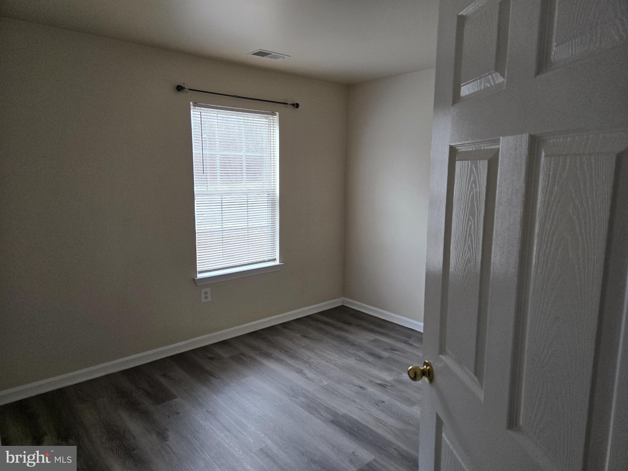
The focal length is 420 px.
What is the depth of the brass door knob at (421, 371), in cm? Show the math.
Opposite edges: (407, 371), (433, 371)
Actual span ≈ 7.9 cm
Apparent span = 433 - 407 = 26 px
Depth = focal length * actual span / apparent span = 420 * 7.9 / 26 = 127.6 cm
